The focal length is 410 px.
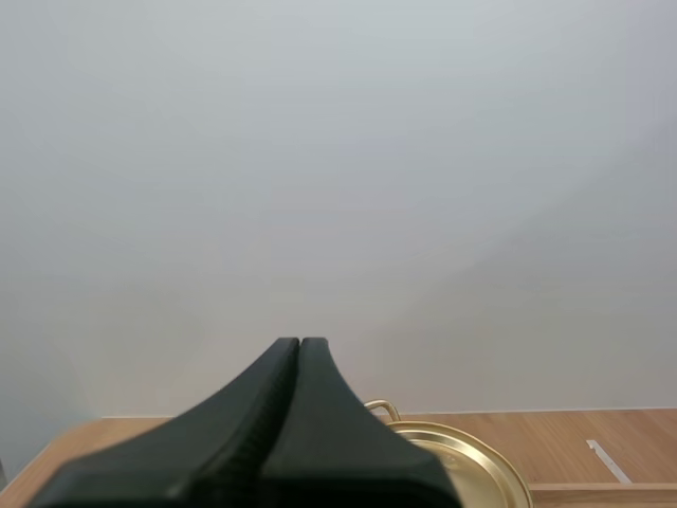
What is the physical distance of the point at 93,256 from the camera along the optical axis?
49.1cm

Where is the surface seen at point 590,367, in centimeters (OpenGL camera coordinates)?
(32.3, -15.2, -53.8)

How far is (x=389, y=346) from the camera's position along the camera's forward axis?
20.79 inches

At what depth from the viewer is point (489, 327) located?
523 mm

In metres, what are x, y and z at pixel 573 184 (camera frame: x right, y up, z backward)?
(0.266, 0.080, -0.476)

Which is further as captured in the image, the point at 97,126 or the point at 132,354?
the point at 132,354

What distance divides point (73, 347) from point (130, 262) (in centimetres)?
14.4

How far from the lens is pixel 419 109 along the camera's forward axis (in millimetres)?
450

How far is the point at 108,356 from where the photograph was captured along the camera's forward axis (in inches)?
20.73

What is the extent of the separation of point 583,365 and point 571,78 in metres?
0.36

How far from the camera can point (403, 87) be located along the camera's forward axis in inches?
17.45

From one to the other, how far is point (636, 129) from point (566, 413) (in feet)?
1.20

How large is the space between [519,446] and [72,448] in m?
0.54

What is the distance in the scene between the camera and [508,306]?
515 mm

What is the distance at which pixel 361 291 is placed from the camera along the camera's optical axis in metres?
0.51

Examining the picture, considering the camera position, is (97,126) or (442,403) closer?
(97,126)

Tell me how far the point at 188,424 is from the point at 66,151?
50.4cm

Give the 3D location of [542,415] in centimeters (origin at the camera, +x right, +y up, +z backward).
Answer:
(26.2, -21.7, -54.5)

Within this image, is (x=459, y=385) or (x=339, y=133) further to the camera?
(x=459, y=385)

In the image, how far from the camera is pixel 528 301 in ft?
1.68

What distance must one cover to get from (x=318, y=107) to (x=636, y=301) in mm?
459
